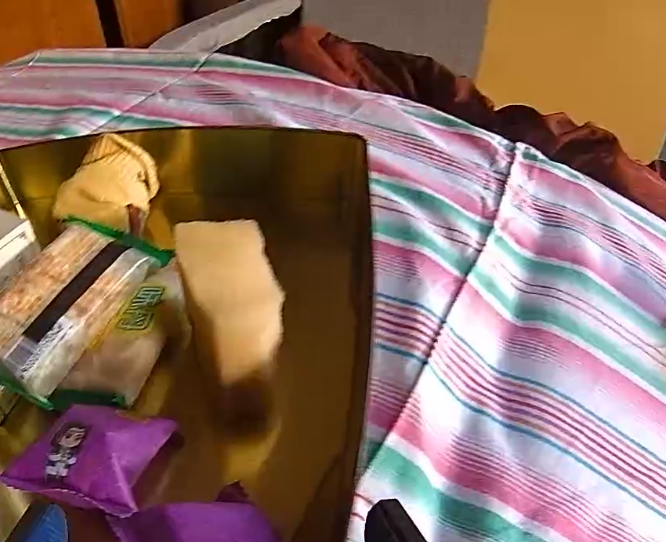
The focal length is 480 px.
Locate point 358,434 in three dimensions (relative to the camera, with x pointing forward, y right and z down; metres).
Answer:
(0.149, 0.009, 0.052)

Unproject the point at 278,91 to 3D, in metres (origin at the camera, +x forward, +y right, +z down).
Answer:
(0.445, -0.044, -0.175)

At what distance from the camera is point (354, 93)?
437 millimetres

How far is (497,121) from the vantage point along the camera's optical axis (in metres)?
0.455

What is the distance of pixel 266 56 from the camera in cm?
93.0

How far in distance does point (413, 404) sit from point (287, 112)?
11.66 inches

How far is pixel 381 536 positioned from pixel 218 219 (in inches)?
9.48

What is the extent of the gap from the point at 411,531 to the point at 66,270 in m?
0.188

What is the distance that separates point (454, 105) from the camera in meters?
0.482

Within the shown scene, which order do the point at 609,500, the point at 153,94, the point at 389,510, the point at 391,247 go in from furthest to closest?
1. the point at 153,94
2. the point at 391,247
3. the point at 609,500
4. the point at 389,510

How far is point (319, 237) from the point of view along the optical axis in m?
0.293

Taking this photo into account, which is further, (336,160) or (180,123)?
(180,123)

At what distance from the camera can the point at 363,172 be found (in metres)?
0.260

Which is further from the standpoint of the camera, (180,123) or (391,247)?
(180,123)

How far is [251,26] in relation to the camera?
0.785m

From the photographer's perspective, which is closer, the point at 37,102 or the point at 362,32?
the point at 37,102

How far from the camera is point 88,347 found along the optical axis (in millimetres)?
193

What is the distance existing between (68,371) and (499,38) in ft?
2.923

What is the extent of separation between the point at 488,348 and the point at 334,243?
10.7 centimetres

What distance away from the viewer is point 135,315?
0.693 feet

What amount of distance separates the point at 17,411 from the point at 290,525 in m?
0.146

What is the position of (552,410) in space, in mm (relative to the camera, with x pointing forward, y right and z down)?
(220, 115, 63)

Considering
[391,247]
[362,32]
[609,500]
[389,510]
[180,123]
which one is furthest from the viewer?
[362,32]
